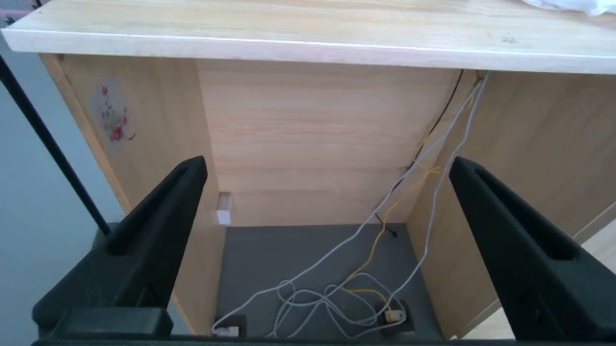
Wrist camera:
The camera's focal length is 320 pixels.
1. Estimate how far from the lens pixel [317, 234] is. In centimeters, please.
118.3 centimeters, roughly.
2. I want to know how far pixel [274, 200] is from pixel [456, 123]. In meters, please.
roughly 0.624 meters
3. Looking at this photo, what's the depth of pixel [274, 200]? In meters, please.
Approximately 1.110 meters.
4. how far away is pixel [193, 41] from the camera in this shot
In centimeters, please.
Its depth is about 26.3 centimeters.
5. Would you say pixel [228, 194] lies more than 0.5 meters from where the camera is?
Yes.
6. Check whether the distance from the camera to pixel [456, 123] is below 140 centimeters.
Yes.
